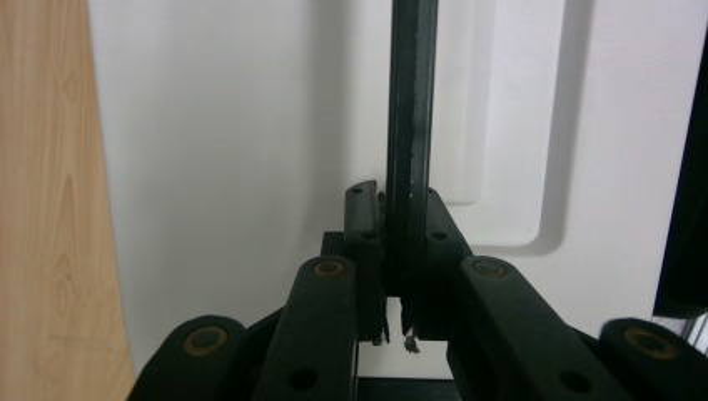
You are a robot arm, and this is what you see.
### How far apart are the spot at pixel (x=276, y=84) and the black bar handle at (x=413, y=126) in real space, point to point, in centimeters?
That's roughly 8.8 cm.

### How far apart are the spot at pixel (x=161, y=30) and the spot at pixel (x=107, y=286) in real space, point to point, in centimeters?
That's roughly 28.2 cm.

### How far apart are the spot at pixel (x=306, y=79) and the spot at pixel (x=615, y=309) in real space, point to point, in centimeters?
That's roughly 17.3 cm.

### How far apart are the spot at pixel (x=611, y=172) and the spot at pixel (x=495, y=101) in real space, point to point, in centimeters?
That's roughly 5.9 cm.

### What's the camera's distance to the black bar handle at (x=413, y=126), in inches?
Its depth is about 3.0 in.

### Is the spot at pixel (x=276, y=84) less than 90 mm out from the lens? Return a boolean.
False

